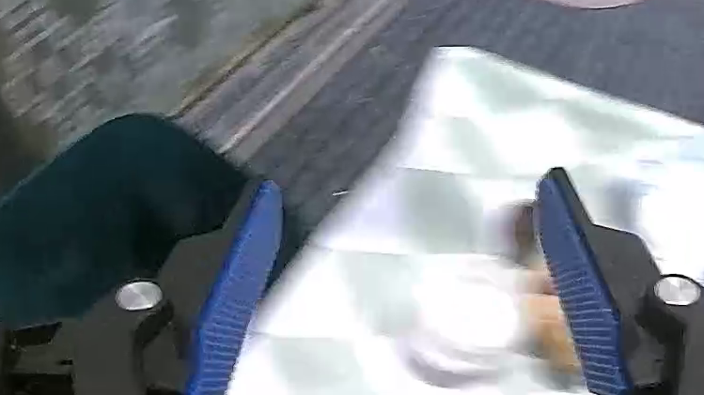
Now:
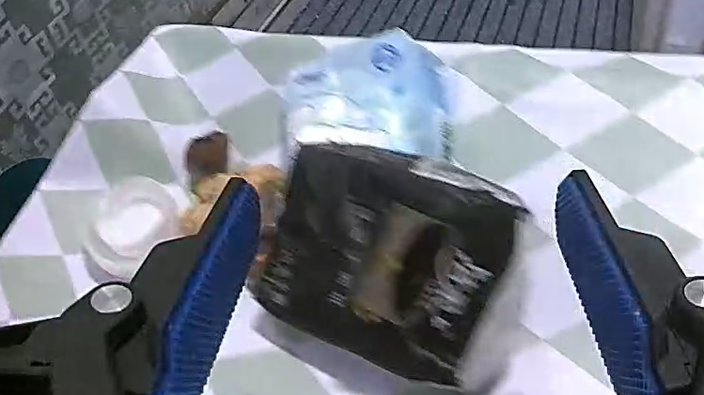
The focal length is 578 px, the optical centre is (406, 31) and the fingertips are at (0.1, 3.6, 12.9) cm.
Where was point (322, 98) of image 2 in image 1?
[663, 190]
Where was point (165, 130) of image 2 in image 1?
[467, 186]
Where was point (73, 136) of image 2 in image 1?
[385, 185]
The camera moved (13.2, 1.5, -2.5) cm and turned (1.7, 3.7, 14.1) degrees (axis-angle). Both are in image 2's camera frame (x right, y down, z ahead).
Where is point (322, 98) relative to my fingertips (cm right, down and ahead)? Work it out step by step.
In image 1: (663, 190)
Lens distortion: too large to triangulate
Estimated depth ≈ 22.2 cm
Right of the camera = (x − centre x) × depth / focal length = (322 − 406) × 22.2 / 578 = -3.2 cm
Down from the camera = (y − centre y) × depth / focal length = (98 − 31) × 22.2 / 578 = 2.6 cm
Offset = (right, down, depth) − fingertips = (-3.2, 2.6, 22.2) − (0.1, 3.6, 12.9) = (-3.3, -1.0, 9.3) cm
If I closed now, would that point be between the fingertips? no
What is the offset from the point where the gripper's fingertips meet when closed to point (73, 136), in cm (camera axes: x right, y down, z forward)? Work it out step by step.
In image 1: (385, 185)
Lens distortion: too large to triangulate
Estimated depth ≈ 21.1 cm
Right of the camera ≈ -14.0 cm
Down from the camera ≈ 4.4 cm
Offset = (right, down, depth) − fingertips = (-14.0, 4.4, 21.1) − (0.1, 3.6, 12.9) = (-14.1, 0.8, 8.2) cm
If I closed now, would that point be between the fingertips? no
